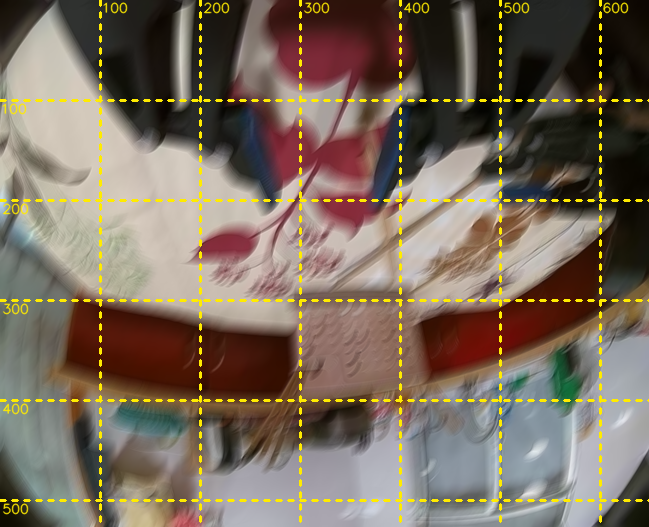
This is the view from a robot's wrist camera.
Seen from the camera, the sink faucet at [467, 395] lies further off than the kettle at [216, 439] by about 43.2 centimeters.
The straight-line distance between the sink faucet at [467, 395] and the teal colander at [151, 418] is 142.8 centimeters.
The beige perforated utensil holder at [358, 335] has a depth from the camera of 32.6 centimeters.
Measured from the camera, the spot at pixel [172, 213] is 19.3 centimeters away.
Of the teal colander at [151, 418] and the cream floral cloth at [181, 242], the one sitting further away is the teal colander.
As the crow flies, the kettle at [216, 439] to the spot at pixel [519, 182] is 94.1 centimeters.
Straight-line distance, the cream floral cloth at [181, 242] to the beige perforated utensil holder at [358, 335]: 24.7 centimeters.
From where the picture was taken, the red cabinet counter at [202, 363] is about 56.2 centimeters away.
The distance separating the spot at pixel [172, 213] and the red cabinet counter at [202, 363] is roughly 51.1 centimeters.
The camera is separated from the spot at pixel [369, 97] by 12.6 centimeters.
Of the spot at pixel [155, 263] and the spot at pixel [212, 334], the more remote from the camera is the spot at pixel [212, 334].
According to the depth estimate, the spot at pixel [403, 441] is 127.4 centimeters from the camera.
